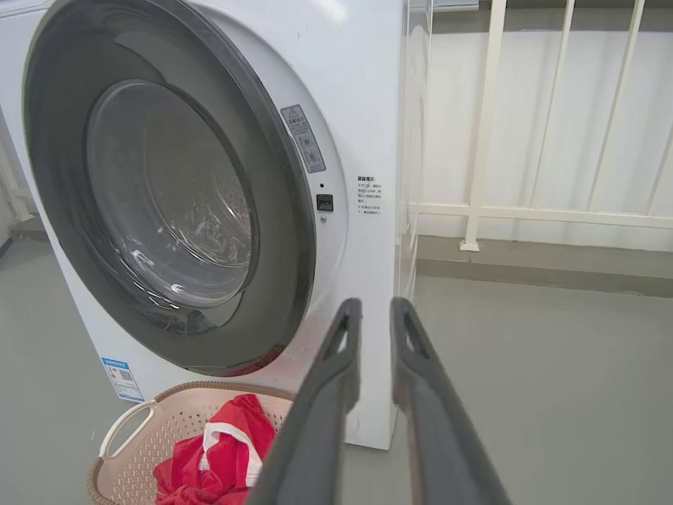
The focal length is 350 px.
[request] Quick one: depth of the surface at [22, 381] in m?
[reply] ~0.863 m
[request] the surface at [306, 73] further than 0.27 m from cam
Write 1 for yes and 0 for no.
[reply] 1
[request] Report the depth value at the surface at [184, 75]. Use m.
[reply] ~0.390 m
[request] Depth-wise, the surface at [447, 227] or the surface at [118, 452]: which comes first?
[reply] the surface at [118, 452]
